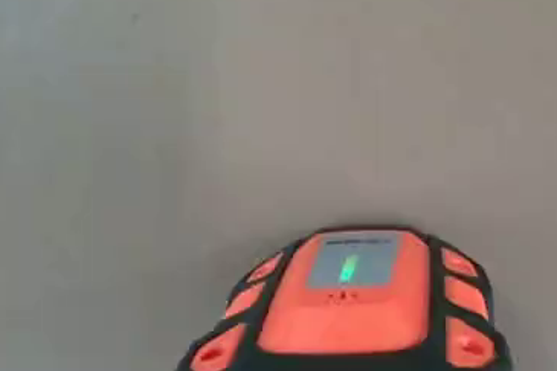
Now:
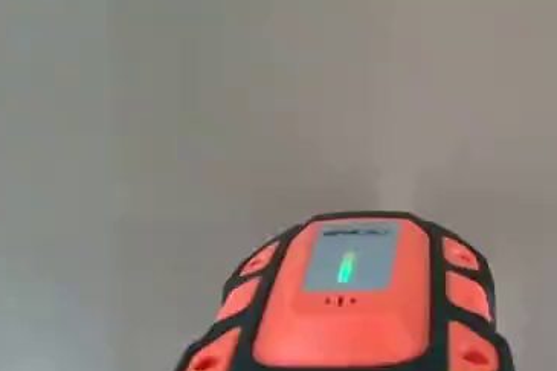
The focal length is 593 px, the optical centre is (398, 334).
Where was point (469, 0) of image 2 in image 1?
[290, 190]
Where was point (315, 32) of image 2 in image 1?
[111, 235]
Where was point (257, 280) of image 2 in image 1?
moved
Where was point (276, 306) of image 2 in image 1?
moved
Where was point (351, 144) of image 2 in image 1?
[161, 364]
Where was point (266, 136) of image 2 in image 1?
[59, 359]
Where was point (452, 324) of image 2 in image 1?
moved
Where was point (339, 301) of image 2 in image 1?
moved
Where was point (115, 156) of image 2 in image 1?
out of view
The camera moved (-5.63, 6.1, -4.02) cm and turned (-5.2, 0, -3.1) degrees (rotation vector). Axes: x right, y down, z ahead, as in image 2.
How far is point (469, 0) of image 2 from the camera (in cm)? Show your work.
In image 1: (290, 190)
Lens distortion: small
With the camera's turn undone = (290, 190) rotated by (5.2, 0, 3.1) degrees = (297, 126)
Parallax in x = 297 − 469 = -172 px
Pixels from centre = 297 − 398 = -101 px
Depth = (focal length × move right − pixels from centre × move ahead) / parallax = (593 × (-5.63) − (-101) × (-4.02)) / (-172) = (-3338.59 − 406.02) / (-172) = -3744.61 / (-172) = 21.8 cm
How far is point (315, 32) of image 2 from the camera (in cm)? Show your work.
In image 1: (111, 235)
Lens distortion: small
With the camera's turn undone = (111, 235) rotated by (5.2, 0, 3.1) degrees = (112, 163)
Parallax in x = 112 − 315 = -203 px
Pixels from centre = 112 − 398 = -286 px
Depth = (focal length × move right − pixels from centre × move ahead) / parallax = (593 × (-5.63) − (-286) × (-4.02)) / (-203) = (-3338.59 − 1149.72) / (-203) = -4488.31 / (-203) = 22.1 cm
